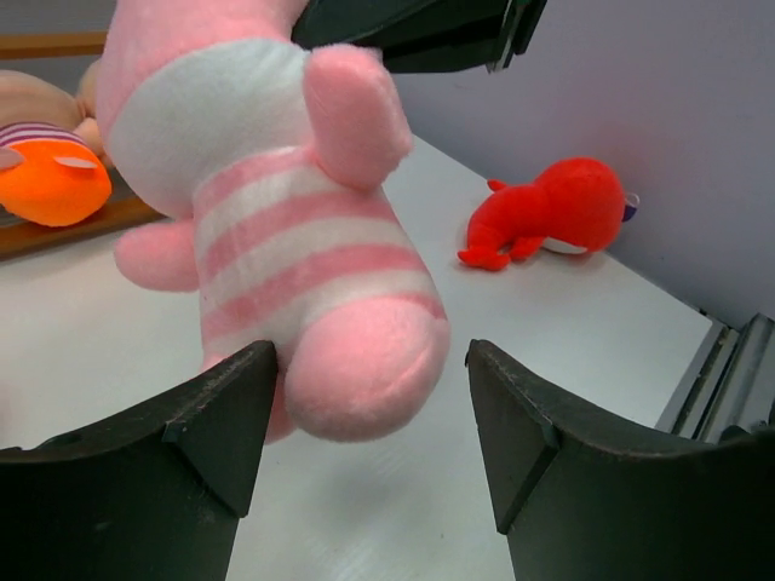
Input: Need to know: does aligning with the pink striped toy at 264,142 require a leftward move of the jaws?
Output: yes
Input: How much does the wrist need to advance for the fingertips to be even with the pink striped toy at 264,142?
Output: 5cm
